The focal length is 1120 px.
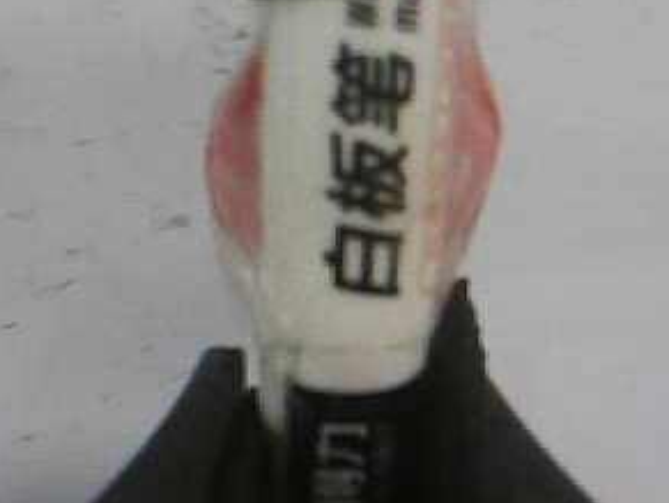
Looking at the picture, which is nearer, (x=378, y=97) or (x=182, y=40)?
(x=378, y=97)

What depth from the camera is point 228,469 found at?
0.098m

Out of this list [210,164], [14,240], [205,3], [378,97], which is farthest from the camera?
[14,240]

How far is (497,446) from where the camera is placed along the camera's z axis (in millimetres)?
97

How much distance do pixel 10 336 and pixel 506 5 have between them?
11.9 centimetres

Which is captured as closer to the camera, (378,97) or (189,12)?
(378,97)

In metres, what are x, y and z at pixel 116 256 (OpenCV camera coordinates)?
(-0.043, 0.001, 0.224)

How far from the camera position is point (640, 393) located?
0.765 feet

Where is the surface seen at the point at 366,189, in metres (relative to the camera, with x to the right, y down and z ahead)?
(0.003, -0.005, 0.091)

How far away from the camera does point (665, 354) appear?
9.02 inches

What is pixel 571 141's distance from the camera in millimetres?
212

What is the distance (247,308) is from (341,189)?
0.019 m

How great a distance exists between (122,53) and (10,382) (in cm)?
7.6

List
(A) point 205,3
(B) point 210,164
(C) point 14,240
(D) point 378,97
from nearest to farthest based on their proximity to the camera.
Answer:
(D) point 378,97 → (B) point 210,164 → (A) point 205,3 → (C) point 14,240

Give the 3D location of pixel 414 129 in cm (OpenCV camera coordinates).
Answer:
(0.6, -1.0, 8.8)

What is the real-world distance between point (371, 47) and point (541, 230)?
0.456 ft

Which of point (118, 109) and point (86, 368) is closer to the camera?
point (118, 109)

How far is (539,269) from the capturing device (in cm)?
22.2

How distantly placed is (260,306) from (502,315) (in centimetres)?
13.3

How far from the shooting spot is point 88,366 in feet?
0.770

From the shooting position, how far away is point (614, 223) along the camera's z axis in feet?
0.716

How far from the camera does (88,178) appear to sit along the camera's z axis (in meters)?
0.217

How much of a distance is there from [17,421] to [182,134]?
0.074 m
